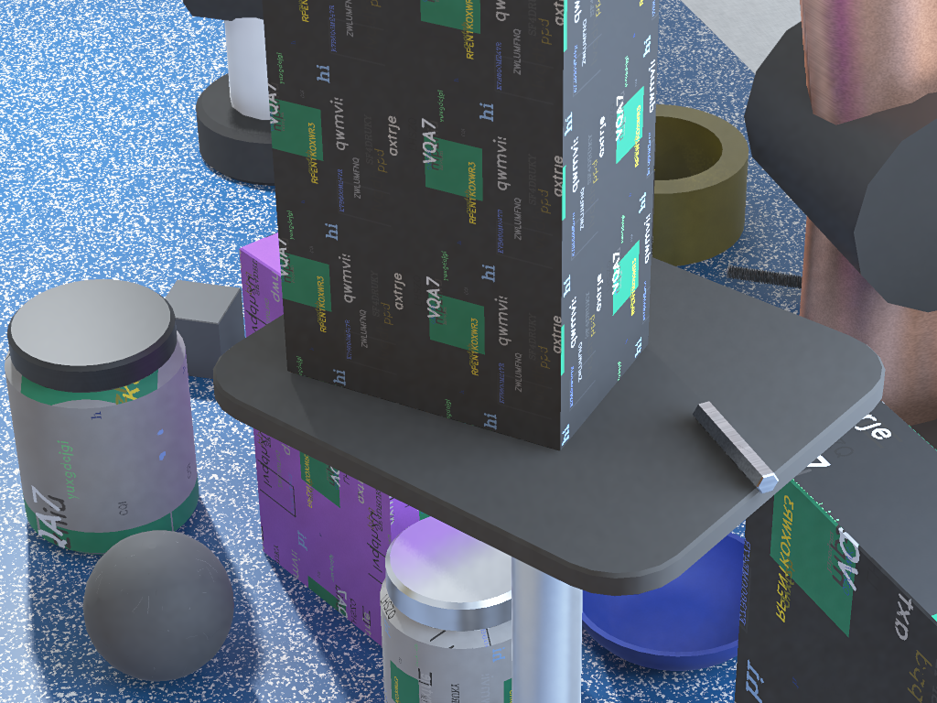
I'd like to know how much farther the cube @ (207, 322) is than the jar @ (446, 618) from where the camera is. I need it in inches. No need to be exact.

12

I'd like to know how much farther the spot at (153, 404) is than the spot at (439, 589) from where the camera is. I need it in inches. No need to be exact.

6

I'd like to know how much farther the spot at (847, 275) is than the spot at (834, 466) from where the camera is. I need it in inches. No need to be exact.

11

